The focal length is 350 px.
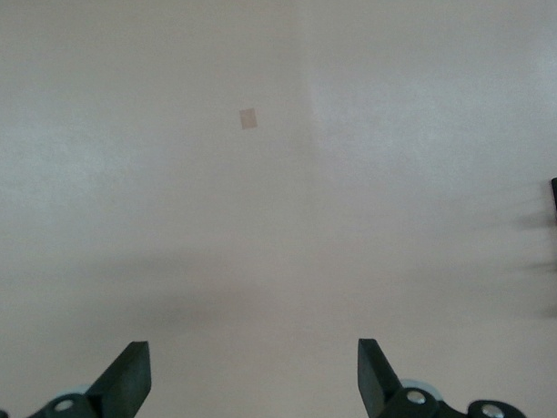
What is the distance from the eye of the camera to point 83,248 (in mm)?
565

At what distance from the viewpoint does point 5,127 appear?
0.55 m

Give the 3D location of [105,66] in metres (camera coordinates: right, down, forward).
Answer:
(-0.270, -0.222, 0.546)

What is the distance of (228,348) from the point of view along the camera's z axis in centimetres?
57.5

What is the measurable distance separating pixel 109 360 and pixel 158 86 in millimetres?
452

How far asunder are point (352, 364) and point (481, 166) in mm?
380

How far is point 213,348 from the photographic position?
57.5 cm

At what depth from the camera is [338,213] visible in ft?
1.84

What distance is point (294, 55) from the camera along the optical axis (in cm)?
54.4

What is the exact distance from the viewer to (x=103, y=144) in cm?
55.4

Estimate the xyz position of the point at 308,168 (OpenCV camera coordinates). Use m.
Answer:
(0.048, -0.063, 0.555)

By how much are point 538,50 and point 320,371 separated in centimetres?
60.8

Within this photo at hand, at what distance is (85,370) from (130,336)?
0.10m

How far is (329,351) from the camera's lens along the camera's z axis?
0.57m

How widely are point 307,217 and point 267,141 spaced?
134 mm

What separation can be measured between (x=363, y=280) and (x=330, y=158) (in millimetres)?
201

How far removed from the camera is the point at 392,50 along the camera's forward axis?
543 mm

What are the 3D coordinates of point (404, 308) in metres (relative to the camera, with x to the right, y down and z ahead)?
(0.204, 0.161, 0.569)
